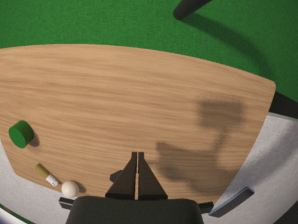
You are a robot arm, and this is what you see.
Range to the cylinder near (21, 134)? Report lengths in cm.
I'd say 20.0 centimetres.
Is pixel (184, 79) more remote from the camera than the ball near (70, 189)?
No
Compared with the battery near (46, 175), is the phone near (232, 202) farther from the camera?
Yes
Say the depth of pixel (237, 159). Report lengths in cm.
Estimated at 26.7 centimetres.
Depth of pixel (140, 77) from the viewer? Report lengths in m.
Close to 0.198 metres.
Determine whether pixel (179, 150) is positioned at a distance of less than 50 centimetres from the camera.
Yes
